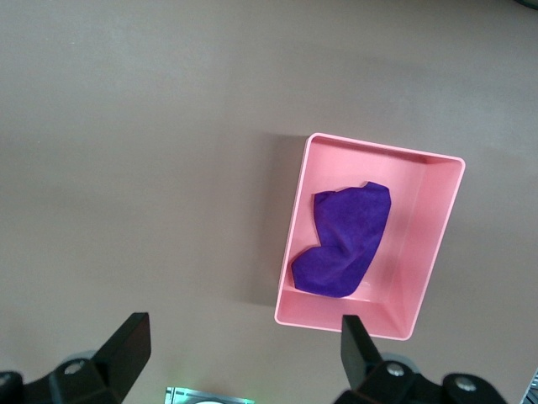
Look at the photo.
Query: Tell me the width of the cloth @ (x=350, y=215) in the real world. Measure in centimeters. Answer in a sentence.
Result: The width of the cloth @ (x=350, y=215) is 11.6cm.
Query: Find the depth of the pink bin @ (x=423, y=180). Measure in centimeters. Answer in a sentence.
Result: The distance from the camera to the pink bin @ (x=423, y=180) is 57.9cm.
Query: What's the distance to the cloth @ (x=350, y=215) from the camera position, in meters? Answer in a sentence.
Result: The distance between the lens and the cloth @ (x=350, y=215) is 0.573m.
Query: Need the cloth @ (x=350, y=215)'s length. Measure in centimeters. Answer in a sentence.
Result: At full length, the cloth @ (x=350, y=215) measures close to 21.7cm.
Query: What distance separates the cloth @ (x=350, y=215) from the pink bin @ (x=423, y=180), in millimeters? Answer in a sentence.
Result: The pink bin @ (x=423, y=180) lies at a distance from the cloth @ (x=350, y=215) of about 147mm.
